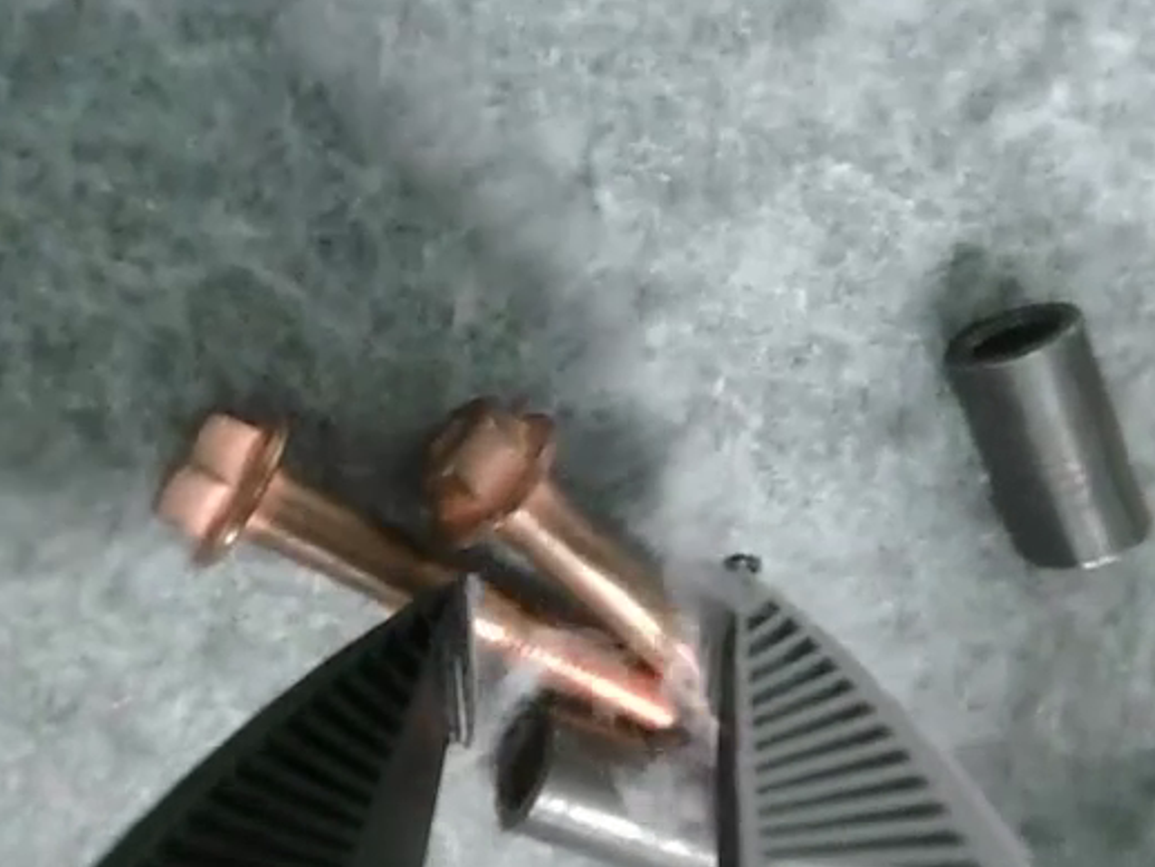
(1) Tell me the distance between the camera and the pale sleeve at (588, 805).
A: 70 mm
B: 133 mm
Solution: B: 133 mm
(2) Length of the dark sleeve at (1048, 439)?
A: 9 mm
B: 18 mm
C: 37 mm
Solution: C: 37 mm
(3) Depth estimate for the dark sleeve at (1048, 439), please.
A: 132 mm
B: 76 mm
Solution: A: 132 mm
